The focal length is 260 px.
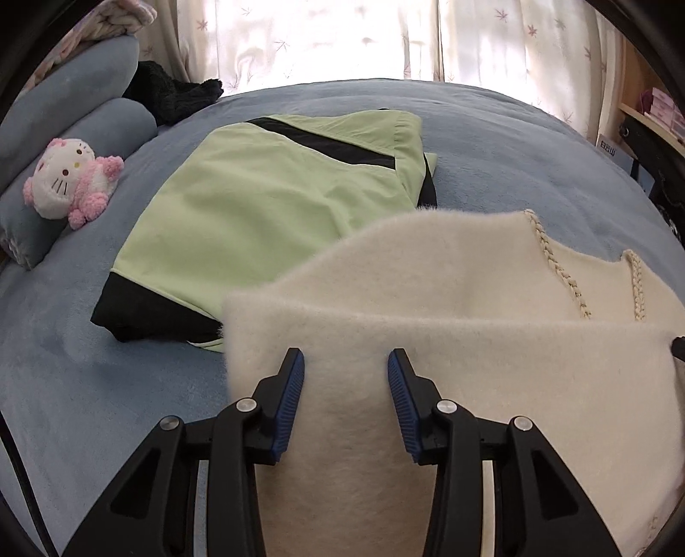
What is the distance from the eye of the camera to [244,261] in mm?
159

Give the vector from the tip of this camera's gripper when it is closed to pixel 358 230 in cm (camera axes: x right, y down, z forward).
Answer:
(1.1, -6.9, 1.8)

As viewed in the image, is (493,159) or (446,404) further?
(493,159)

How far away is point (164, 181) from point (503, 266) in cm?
43.4

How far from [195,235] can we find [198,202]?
41 mm

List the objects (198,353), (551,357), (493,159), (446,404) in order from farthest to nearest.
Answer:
(493,159)
(198,353)
(551,357)
(446,404)

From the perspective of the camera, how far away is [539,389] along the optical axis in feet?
0.34

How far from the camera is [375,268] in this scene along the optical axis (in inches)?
5.32

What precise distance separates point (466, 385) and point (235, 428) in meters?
0.10

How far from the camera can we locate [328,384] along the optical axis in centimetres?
10.6

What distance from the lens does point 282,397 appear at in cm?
8.0

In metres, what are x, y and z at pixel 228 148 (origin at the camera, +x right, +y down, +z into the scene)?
(-0.122, -0.155, 0.239)

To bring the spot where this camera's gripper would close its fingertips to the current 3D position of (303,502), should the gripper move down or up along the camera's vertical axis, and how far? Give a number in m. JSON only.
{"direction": "down", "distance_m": 0.053}

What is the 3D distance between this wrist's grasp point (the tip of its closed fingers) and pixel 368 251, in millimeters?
58

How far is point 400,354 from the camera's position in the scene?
0.350ft

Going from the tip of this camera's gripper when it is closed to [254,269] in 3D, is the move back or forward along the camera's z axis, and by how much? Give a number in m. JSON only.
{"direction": "forward", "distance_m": 0.025}

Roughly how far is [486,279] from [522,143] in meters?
0.41

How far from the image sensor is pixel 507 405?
101mm

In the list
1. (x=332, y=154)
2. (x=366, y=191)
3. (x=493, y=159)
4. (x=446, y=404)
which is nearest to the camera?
(x=446, y=404)

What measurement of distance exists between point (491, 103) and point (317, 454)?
0.91 meters

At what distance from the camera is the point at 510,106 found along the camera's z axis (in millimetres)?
550

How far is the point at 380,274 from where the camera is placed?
0.438 ft

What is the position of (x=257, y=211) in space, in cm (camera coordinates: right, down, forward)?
(-5.9, -5.6, 17.4)

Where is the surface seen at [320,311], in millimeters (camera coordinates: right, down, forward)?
(-9, 10, 121)

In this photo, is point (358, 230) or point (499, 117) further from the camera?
point (499, 117)

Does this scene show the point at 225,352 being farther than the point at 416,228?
No

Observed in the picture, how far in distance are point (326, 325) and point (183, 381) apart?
0.335ft
